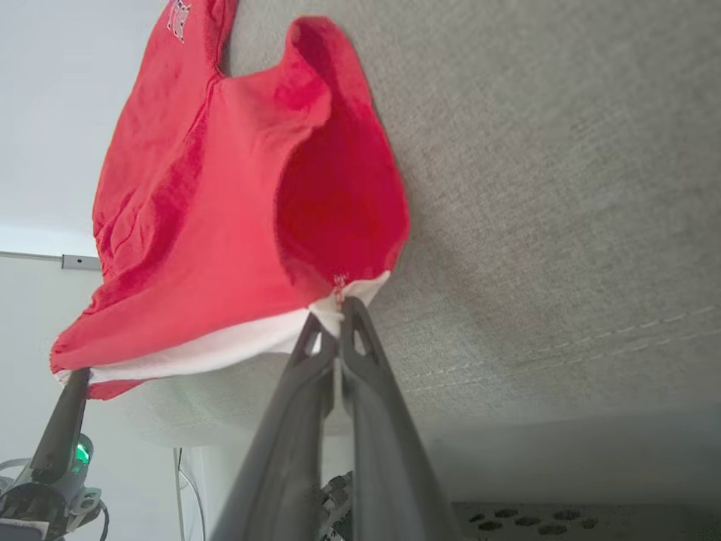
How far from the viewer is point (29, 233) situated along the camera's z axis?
982mm

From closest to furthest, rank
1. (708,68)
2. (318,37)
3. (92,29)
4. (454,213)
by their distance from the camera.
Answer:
(708,68) < (454,213) < (318,37) < (92,29)

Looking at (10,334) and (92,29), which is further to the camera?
(10,334)

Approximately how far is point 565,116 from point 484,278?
55 millimetres

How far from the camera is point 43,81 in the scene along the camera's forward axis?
64.6cm

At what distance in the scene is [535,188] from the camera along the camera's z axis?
11.9cm

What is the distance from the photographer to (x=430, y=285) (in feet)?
0.492

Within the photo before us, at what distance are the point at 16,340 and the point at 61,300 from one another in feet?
0.582

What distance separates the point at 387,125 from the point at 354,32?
45mm

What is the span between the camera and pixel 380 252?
0.487 ft

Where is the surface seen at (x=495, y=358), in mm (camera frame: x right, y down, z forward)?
(50, 33, 136)

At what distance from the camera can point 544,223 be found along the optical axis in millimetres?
118

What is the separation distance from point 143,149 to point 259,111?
196mm

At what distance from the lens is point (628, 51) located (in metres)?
0.098

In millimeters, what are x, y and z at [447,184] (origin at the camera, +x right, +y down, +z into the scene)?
(32, -31, 139)

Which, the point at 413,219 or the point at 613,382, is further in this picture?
the point at 413,219

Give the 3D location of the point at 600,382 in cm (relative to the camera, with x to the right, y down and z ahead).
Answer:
(7.5, 3.5, 11.3)

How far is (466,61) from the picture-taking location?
13.0 cm

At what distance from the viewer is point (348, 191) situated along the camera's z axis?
0.161 metres

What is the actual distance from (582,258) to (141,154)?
0.343m

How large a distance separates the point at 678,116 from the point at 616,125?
14 mm

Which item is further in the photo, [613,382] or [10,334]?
[10,334]

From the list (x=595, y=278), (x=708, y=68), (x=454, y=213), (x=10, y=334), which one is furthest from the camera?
(x=10, y=334)
